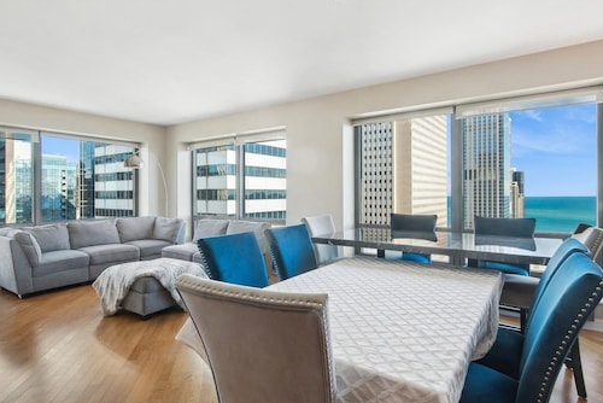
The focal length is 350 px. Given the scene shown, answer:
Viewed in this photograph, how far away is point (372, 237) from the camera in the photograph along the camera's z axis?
3.11m

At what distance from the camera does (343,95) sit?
4615 millimetres

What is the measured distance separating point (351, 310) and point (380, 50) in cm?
256

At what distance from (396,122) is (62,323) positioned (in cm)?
435

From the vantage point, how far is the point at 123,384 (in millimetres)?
2248

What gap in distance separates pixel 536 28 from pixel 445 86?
107cm

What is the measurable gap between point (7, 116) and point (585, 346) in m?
6.86

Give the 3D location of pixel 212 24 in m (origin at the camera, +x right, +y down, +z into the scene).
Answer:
(-0.70, -1.38, 2.61)

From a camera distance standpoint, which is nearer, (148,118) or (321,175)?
(321,175)

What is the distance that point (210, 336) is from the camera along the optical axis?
1057mm

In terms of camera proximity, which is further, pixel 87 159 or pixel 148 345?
pixel 87 159

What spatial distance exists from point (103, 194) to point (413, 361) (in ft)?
20.9

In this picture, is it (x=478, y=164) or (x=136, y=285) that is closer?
(x=136, y=285)

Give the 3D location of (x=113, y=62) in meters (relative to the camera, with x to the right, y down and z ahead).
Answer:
(-1.87, -1.39, 3.28)

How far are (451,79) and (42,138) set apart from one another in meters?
5.69

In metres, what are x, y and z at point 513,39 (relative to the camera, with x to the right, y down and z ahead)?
(1.82, -1.41, 3.07)

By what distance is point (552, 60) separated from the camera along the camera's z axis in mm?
3359

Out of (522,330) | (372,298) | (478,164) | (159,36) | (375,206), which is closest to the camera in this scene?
(372,298)

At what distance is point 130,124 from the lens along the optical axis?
603cm

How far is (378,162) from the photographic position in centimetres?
478

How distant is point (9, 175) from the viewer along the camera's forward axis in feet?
15.7

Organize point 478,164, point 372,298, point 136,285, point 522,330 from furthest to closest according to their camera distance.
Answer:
1. point 478,164
2. point 136,285
3. point 522,330
4. point 372,298

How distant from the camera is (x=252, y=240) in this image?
7.53ft
